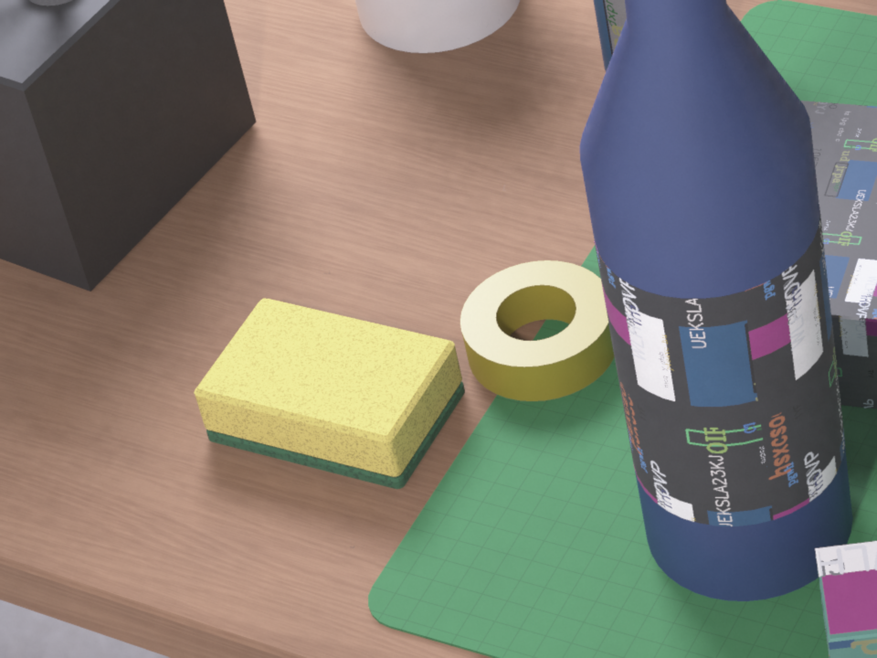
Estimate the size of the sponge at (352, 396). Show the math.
Physical size ≈ 9.4 cm
Edge pixels: (215, 361), (446, 420)
Size in pixels = sqrt((446 - 215)^2 + (420 - 361)^2) = 238 px
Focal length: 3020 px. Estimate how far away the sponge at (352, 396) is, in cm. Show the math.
Depth = focal length * physical size / size in pixels = 3020 * 9.4 / 238 = 119.3 cm
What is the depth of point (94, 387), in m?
1.228
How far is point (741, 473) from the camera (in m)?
1.040
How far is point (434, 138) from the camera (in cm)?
130.7
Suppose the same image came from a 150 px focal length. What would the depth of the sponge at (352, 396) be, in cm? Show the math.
Depth = focal length * physical size / size in pixels = 150 * 9.4 / 238 = 5.9 cm
